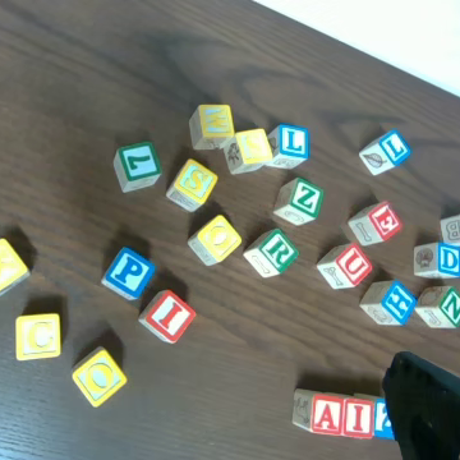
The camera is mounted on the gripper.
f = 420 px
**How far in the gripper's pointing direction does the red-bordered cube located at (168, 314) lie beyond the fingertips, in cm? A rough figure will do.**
Only counting the approach direction, the red-bordered cube located at (168, 314) is forward of the fingertip plane by 19 cm.

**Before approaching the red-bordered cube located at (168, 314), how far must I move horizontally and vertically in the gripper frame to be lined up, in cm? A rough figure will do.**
The sideways and vertical offset from the gripper's axis to the red-bordered cube located at (168, 314) is 1 cm left and 13 cm down.

